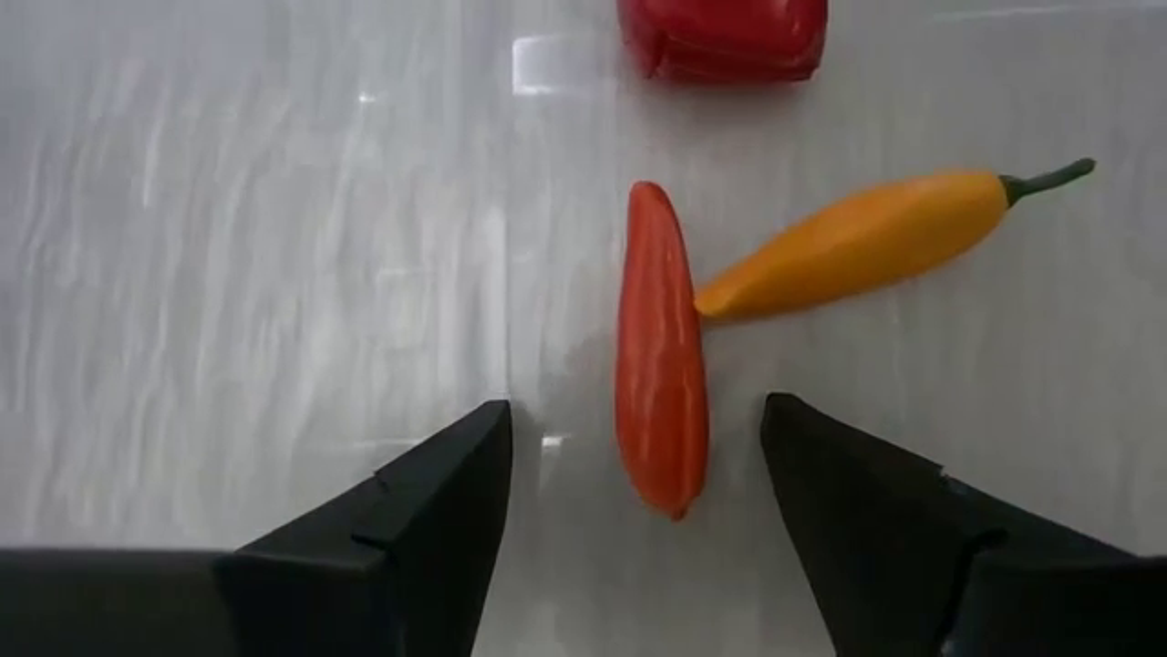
Give your best guess for how wide the red pepper near <662, 404> is. (Unit: cm) Answer: 1.3
Along the viewing direction, how far away is the red pepper near <662, 404> (cm)? Answer: 9.4
Looking at this picture, how long is the red pepper near <662, 404> (cm)? Answer: 5.6
